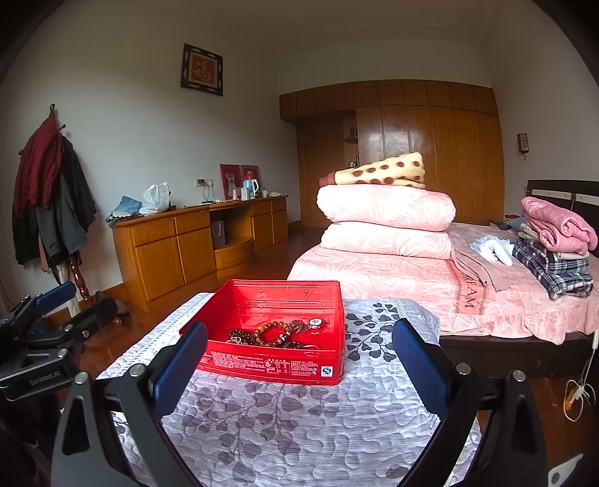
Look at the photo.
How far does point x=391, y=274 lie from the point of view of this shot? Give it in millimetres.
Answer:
818
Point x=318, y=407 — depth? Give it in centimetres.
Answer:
24.5
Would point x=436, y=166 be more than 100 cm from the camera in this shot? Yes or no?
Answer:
yes
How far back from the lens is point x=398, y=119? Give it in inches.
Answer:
106.9
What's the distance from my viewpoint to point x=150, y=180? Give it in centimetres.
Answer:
171.8
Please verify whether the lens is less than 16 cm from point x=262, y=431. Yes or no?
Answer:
no
